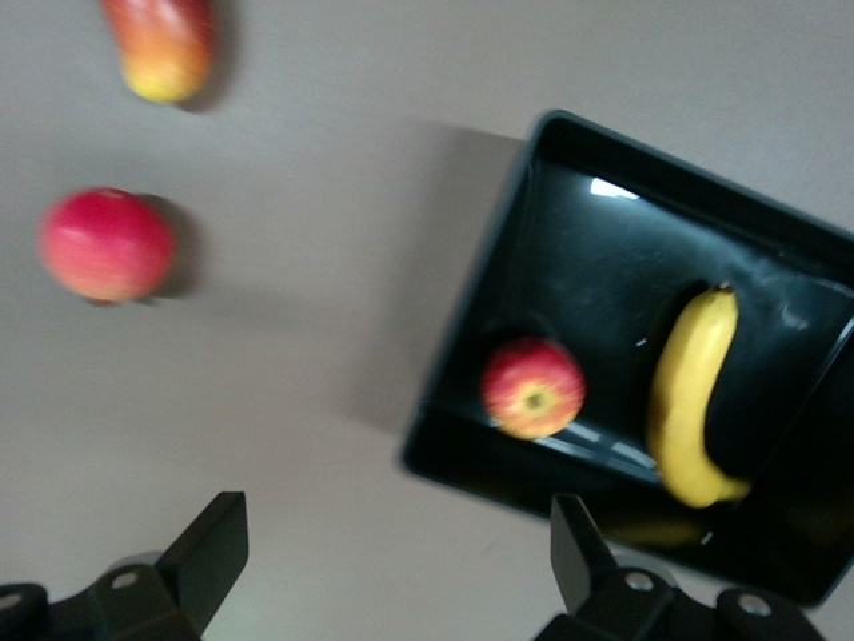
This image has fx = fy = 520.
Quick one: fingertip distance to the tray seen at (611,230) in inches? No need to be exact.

The straight-line distance between the gripper tips and the tray is 12 in.

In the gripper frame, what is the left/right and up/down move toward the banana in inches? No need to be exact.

The lateral and vertical move bringing the gripper in line with the banana is 8 in right and 1 in up.

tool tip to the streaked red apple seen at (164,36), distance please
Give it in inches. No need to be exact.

From the fingertips, the distance to the streaked red apple seen at (164,36) comes to 13 in.

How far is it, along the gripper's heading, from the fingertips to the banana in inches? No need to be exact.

Looking down the gripper's axis, the fingertips are behind the banana by 8 in.

